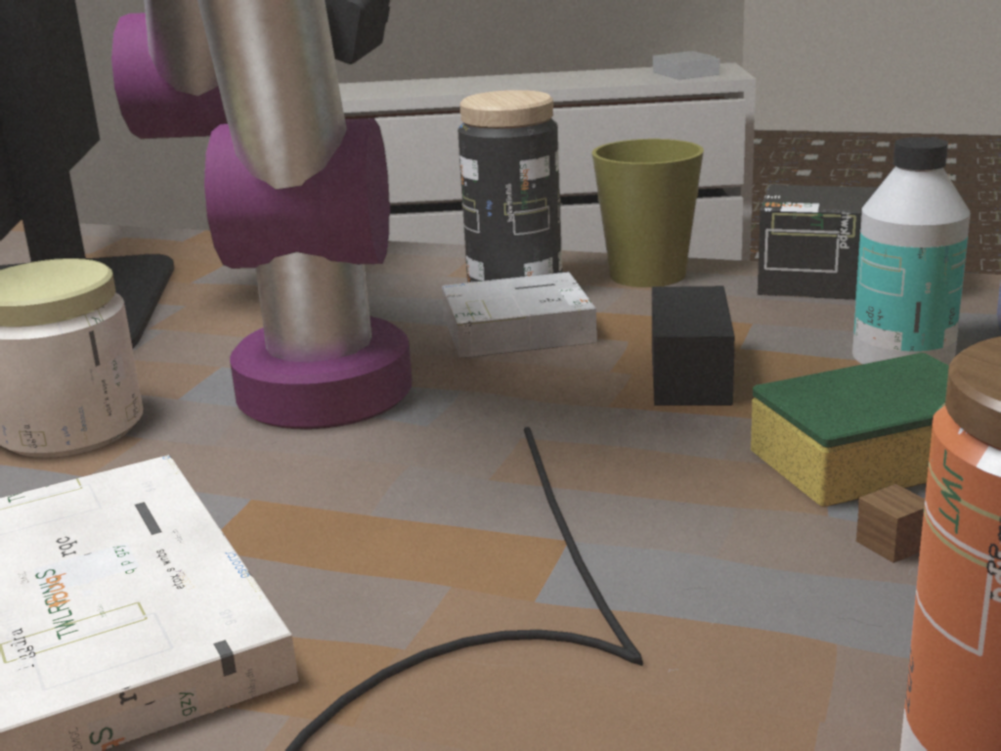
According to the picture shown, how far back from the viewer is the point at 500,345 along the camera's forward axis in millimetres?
806

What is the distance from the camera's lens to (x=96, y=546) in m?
0.555

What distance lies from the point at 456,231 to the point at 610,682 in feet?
4.808

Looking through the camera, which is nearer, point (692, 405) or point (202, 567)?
point (202, 567)

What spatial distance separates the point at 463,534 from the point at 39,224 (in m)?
0.459

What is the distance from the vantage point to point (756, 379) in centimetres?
74.9

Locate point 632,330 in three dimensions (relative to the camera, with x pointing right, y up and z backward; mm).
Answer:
(91, 31, -837)

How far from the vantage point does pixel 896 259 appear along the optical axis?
2.368ft

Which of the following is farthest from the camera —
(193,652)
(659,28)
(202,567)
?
(659,28)

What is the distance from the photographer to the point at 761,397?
0.637 meters

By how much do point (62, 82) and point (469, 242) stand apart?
39.6 centimetres

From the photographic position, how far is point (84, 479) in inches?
24.27

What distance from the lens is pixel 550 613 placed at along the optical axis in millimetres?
530

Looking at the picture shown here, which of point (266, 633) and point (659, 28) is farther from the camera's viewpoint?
point (659, 28)

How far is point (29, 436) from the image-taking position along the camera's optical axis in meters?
0.687

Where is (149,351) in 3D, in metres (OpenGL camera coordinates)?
(-0.244, 0.017, -0.845)

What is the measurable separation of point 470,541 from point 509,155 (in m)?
0.341
